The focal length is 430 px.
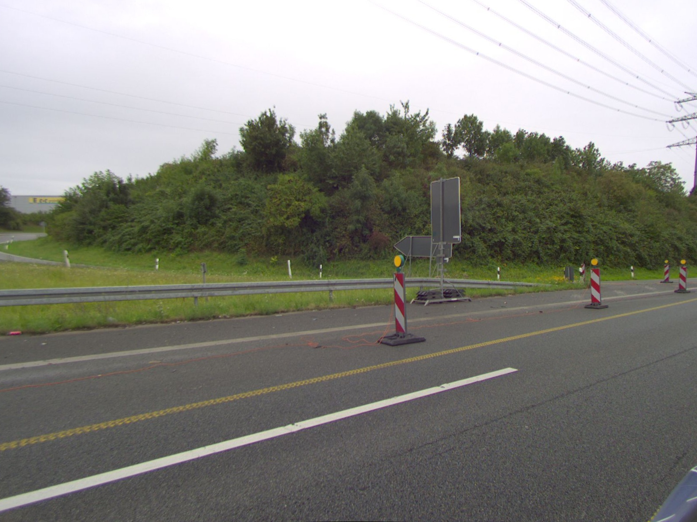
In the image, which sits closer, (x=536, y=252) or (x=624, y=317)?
(x=624, y=317)

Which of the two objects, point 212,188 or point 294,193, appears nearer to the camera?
point 294,193

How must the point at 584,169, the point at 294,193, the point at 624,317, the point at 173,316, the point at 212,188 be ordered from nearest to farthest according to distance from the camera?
the point at 173,316
the point at 624,317
the point at 294,193
the point at 212,188
the point at 584,169

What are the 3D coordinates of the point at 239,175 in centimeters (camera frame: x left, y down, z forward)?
(1138, -863, 4532)

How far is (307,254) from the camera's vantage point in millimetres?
33098

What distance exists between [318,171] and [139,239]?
16.4m

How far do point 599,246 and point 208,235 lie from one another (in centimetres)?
3456

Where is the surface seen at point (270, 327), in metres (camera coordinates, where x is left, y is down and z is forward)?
(1.57, 1.30, 8.79)

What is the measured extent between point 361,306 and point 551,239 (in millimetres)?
29404

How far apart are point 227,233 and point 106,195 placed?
16.9 m

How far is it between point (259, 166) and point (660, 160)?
64855 millimetres

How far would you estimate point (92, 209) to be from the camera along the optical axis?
42.6m

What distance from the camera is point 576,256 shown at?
117 feet

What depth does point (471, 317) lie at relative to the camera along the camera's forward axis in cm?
1034

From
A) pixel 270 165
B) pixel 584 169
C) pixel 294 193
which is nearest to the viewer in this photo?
pixel 294 193

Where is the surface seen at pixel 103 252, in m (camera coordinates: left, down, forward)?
(21.51, -0.73, 38.49)

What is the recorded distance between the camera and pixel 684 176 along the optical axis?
67.4m

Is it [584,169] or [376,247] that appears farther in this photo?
[584,169]

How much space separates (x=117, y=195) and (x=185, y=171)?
7185 millimetres

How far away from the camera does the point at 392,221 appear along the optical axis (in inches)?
1376

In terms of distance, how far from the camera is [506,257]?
3434cm

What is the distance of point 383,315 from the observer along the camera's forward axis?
10.7 metres

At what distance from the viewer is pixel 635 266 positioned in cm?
3484
